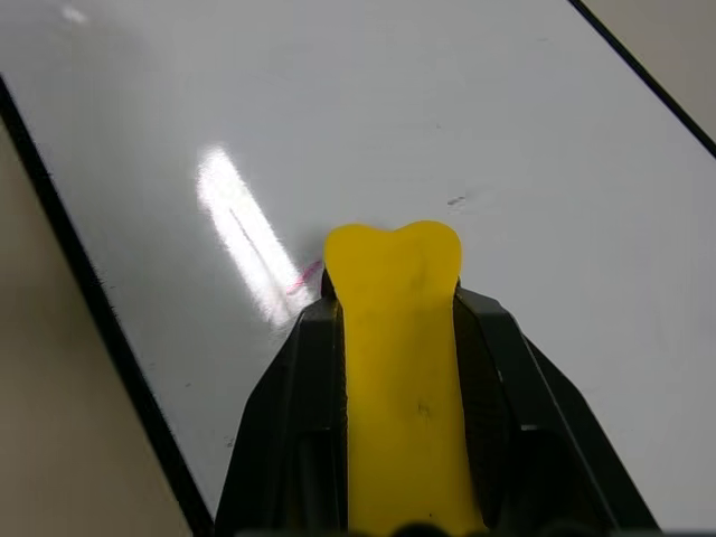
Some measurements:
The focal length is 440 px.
**Question:** In three-dimensional space, how far apart are the point at (391, 478) and the point at (460, 379)? Tell me briefly.
**Answer:** The vector from the point at (391, 478) to the point at (460, 379) has a length of 0.022m.

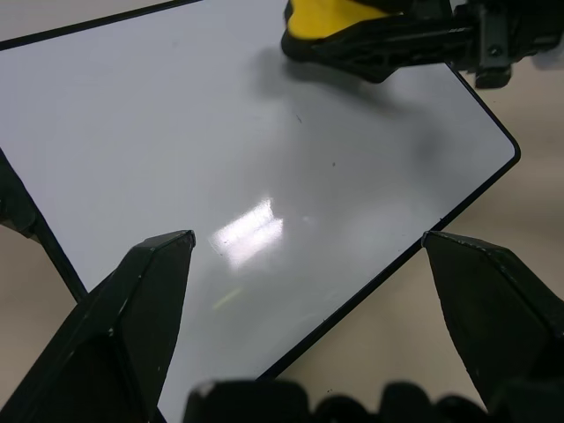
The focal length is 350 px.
**Question:** In three-dimensional space, how far apart are the point at (219, 197) and the point at (483, 260)? Tell me briefly.
**Answer:** The vector from the point at (219, 197) to the point at (483, 260) has a length of 0.108m.

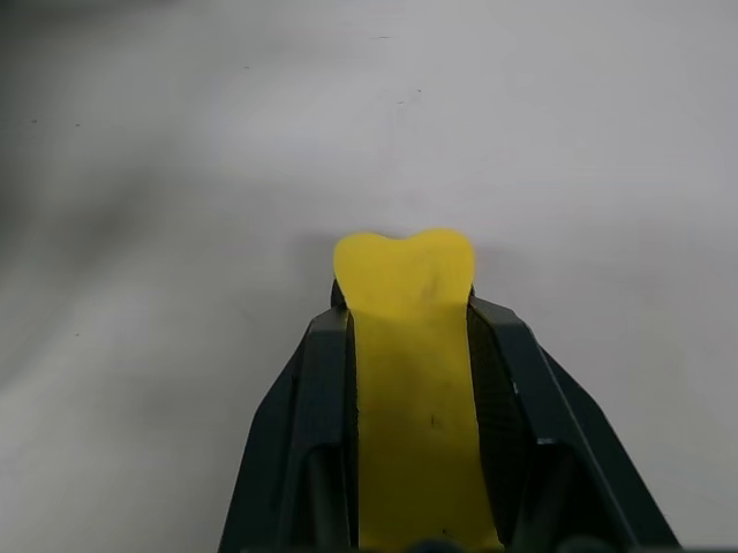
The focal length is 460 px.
**Question:** In three-dimensional space, how far apart are the point at (437, 209) and the point at (277, 252)? Tell me briefly.
**Answer:** The vector from the point at (437, 209) to the point at (277, 252) has a length of 0.049m.

